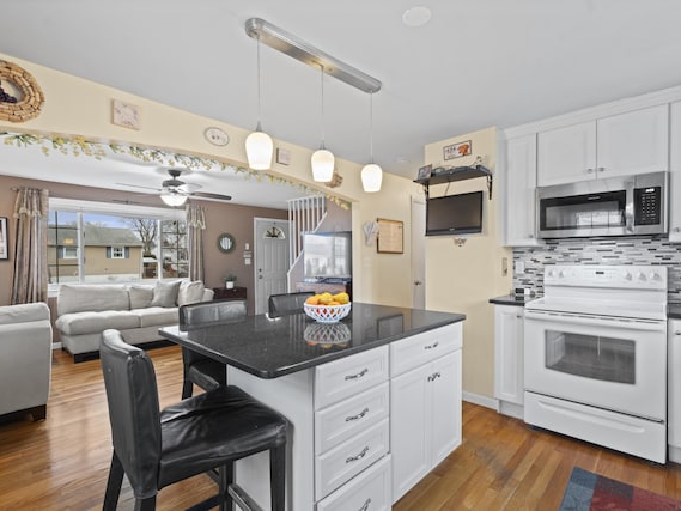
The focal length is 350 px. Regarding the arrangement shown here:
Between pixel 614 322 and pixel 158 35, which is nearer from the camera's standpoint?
pixel 158 35

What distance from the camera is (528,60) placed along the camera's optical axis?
2051 mm

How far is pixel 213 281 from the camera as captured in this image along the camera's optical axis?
22.5ft

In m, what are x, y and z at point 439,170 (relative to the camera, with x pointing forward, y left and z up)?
(3.28, -0.91, 0.78)

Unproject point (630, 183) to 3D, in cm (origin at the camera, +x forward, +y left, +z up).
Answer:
(252, -203, 51)

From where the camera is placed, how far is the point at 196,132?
2.68 m

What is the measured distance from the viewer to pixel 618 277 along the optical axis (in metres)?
2.59

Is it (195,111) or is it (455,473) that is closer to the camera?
(455,473)

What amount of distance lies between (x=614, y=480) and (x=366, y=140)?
3009mm

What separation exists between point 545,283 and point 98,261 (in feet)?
20.7

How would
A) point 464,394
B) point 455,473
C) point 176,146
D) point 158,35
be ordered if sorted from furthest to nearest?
point 464,394, point 176,146, point 455,473, point 158,35

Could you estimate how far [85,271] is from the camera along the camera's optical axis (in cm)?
556

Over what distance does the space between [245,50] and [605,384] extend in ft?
9.81

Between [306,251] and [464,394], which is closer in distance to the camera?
[464,394]

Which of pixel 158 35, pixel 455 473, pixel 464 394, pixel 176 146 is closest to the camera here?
pixel 158 35

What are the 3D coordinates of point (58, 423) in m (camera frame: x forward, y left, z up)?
(2.70, 2.20, -1.30)

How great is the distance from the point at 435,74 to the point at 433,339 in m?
1.59

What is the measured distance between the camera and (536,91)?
7.94 ft

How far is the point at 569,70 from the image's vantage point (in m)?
2.16

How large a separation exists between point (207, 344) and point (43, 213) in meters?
5.03

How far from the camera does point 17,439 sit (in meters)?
2.45

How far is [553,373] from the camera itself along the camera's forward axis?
2512 millimetres

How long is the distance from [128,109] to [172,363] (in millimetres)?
3040
